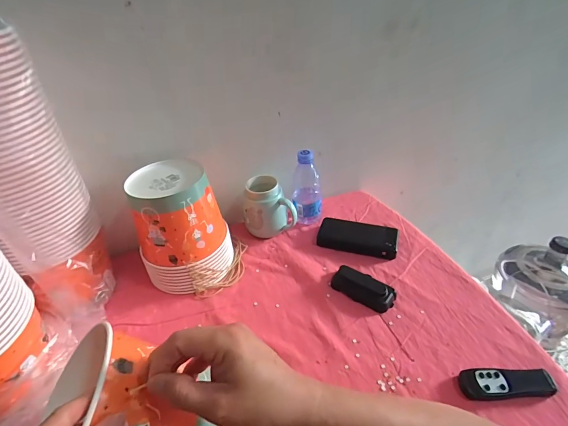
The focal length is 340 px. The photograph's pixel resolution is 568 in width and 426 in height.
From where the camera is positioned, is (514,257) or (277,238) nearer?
(277,238)

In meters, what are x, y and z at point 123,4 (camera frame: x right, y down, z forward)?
(-0.234, -0.304, 0.491)

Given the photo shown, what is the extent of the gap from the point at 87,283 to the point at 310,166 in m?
0.446

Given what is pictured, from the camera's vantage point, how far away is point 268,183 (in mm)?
678

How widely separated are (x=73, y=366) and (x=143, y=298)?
22.4 centimetres

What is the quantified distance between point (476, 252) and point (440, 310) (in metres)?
0.725

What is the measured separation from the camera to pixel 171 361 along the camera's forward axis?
287mm

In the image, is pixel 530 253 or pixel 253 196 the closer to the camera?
pixel 253 196

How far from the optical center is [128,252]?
0.650 metres

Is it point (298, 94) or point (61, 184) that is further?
point (298, 94)

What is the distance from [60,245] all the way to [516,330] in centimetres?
69.0

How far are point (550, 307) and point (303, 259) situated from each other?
87.4 centimetres

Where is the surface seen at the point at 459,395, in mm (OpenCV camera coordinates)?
(231, 241, 444)

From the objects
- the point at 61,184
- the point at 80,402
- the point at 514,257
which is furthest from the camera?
the point at 514,257

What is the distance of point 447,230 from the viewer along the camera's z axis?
115.3cm

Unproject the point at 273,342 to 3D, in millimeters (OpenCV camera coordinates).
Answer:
(-17, 201, 522)

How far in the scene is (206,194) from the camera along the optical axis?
570 millimetres

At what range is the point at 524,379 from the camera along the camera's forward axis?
0.448 meters

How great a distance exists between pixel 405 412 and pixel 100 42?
2.031ft

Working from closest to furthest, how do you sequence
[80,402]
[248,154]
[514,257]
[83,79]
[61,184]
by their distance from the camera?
[80,402] → [61,184] → [83,79] → [248,154] → [514,257]

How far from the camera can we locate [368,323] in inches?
21.26

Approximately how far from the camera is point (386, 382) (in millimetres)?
466

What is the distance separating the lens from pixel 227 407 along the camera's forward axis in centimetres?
26.9
